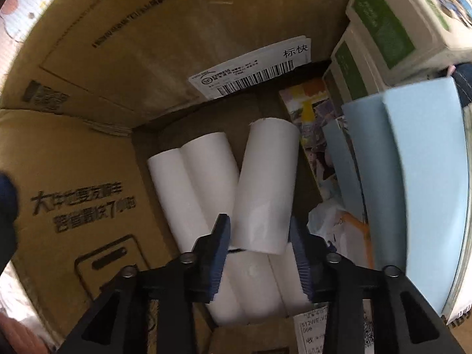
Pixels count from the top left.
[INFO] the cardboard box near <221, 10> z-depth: 0.07 meters
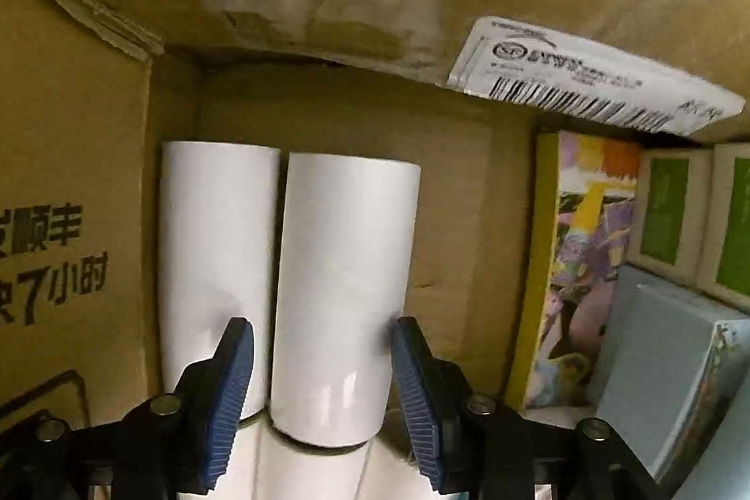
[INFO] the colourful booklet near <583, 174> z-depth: 0.13 meters
